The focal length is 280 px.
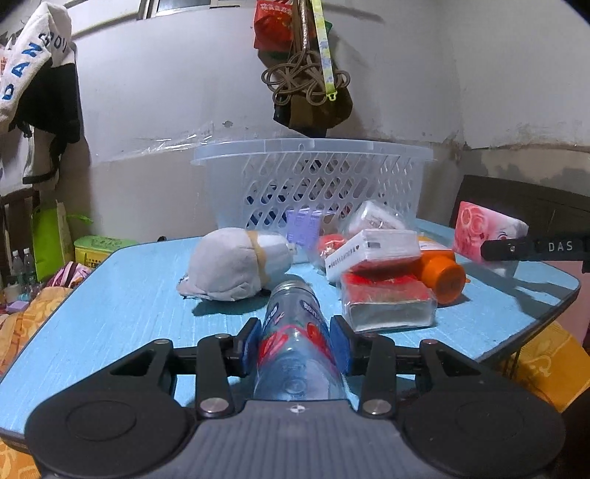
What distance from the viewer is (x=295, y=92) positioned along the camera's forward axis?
78.3 cm

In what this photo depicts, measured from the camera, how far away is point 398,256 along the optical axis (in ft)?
0.60

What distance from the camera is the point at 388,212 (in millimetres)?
268

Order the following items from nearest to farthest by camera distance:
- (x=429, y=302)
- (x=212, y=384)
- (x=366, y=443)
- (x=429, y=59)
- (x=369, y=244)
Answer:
(x=366, y=443), (x=212, y=384), (x=429, y=302), (x=369, y=244), (x=429, y=59)

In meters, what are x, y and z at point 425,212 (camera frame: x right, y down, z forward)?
(0.654, -0.242, 1.253)

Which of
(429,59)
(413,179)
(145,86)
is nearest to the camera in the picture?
(413,179)

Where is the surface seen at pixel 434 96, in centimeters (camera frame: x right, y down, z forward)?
(70.7, -83.1, 107.8)

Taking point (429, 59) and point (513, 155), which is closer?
point (513, 155)

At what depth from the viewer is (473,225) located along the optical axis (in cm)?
21.2

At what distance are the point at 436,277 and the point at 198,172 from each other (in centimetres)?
102.2

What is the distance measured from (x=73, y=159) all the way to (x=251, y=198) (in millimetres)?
1158

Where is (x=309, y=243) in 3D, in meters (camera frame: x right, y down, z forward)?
(0.015, -0.018, 0.292)

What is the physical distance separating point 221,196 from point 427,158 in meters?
0.24

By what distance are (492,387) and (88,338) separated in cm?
23.5

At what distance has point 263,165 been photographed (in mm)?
244

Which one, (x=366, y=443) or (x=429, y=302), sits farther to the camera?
(x=429, y=302)

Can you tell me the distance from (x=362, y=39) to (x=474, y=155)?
806 mm

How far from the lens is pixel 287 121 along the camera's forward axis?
2.754ft

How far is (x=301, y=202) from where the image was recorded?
27.2cm

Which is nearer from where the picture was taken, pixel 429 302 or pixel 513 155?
pixel 429 302

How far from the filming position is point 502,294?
0.20 meters

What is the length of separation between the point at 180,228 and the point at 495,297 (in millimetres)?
1087

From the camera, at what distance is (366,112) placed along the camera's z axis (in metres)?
1.06
